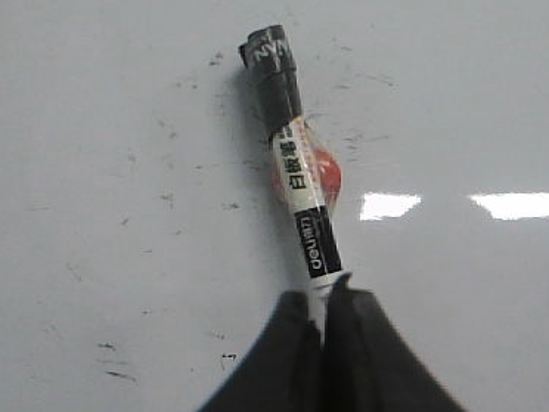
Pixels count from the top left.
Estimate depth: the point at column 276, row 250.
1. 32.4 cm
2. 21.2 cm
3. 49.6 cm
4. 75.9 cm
1
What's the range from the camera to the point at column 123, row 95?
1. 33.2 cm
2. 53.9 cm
1
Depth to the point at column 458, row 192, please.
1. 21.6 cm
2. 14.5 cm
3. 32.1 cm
3
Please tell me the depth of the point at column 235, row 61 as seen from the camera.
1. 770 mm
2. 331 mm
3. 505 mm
2
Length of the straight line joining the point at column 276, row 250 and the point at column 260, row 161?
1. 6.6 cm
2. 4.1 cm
2
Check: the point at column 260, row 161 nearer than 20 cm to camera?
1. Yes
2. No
2
